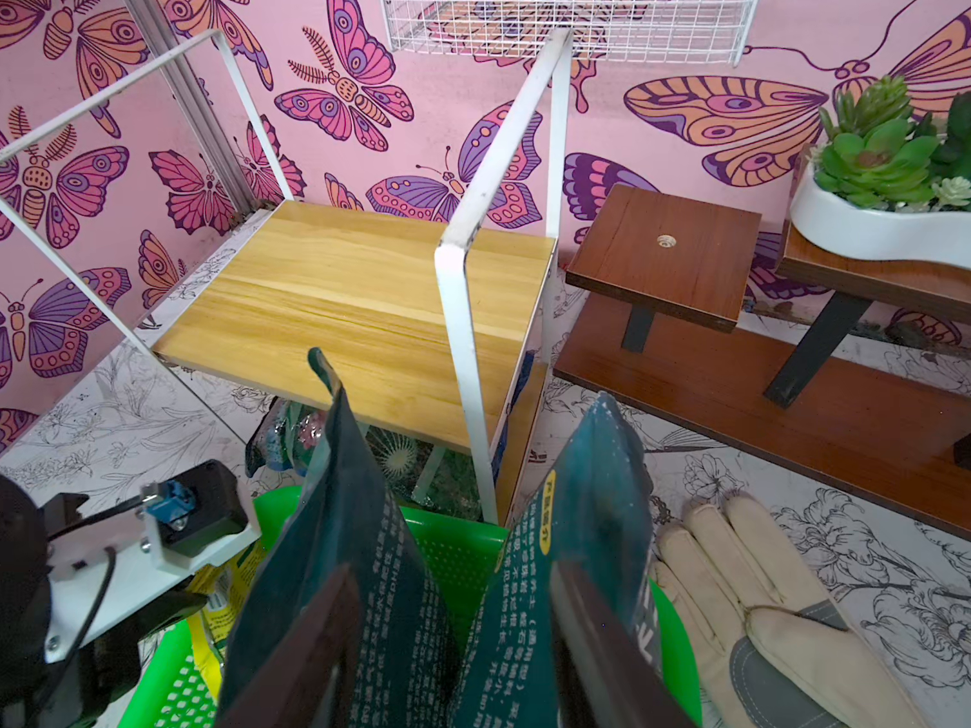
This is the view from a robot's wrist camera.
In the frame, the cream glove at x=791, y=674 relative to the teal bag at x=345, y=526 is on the right.
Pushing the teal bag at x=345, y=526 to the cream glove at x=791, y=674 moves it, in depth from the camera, farther
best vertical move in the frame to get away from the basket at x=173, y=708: up
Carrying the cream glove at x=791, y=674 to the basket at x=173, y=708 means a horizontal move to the left in the frame.
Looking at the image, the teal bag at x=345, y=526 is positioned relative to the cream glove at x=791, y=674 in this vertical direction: up.
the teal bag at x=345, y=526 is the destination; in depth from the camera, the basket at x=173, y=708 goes closer
